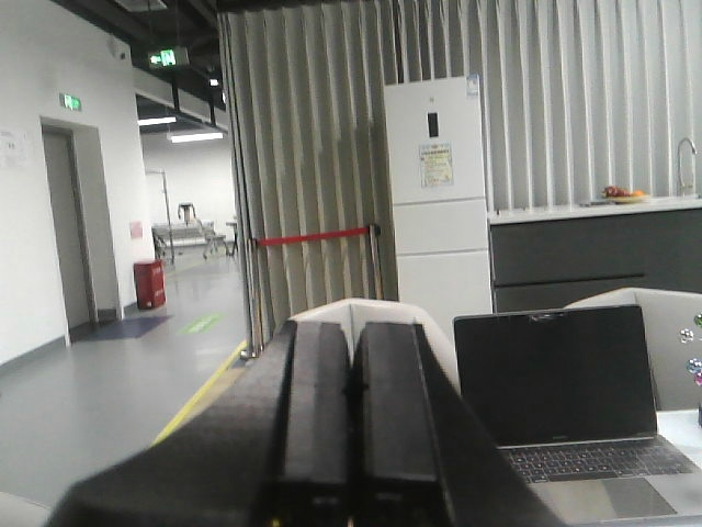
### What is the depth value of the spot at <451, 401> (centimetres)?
The depth is 8.9 centimetres.

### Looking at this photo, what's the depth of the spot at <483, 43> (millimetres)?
Approximately 4032 millimetres.

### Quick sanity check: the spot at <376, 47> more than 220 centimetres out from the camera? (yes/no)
Yes

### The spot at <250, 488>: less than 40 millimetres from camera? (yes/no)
No

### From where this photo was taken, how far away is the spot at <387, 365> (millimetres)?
Roughly 99 millimetres.

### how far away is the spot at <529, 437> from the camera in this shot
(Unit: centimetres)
It's 86.3 centimetres away.

